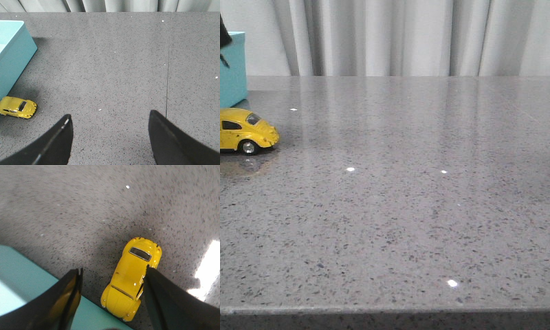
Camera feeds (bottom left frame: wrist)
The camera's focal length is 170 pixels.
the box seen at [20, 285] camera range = 18 centimetres
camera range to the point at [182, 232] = 22 centimetres
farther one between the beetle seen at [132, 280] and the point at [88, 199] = the point at [88, 199]
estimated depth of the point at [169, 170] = 23 centimetres
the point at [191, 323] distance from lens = 6 centimetres
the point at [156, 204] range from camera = 23 centimetres
